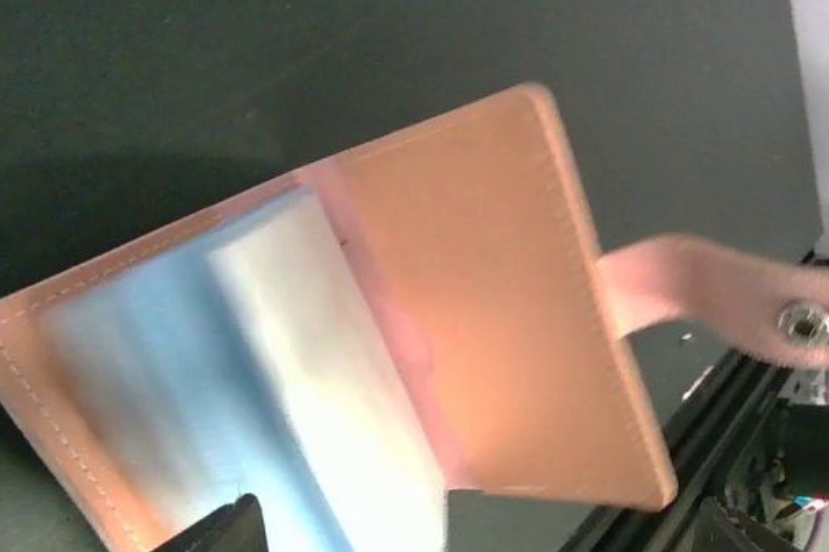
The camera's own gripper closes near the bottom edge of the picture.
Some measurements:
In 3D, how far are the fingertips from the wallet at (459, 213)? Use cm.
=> 7
